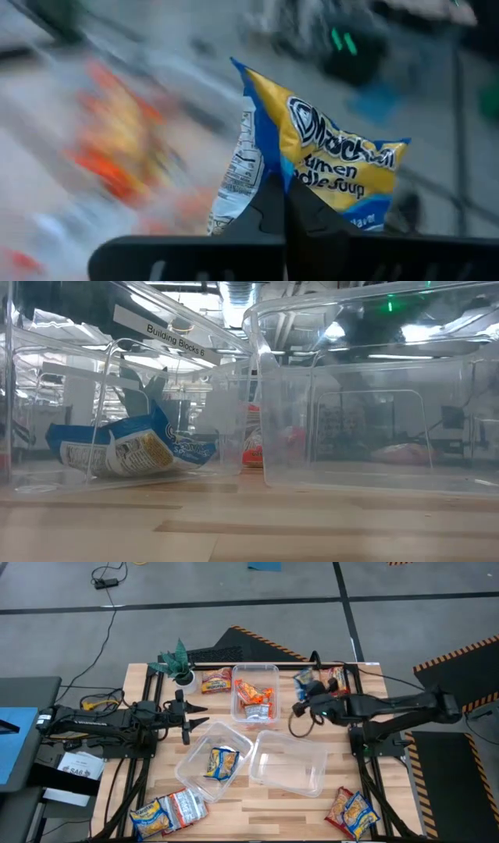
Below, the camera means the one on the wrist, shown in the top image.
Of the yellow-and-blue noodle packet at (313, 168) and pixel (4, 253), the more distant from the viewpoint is pixel (4, 253).
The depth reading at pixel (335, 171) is 118 mm.
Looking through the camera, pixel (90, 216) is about 297 mm away.
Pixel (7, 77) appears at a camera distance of 465 mm.
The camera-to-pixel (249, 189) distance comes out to 104 mm.
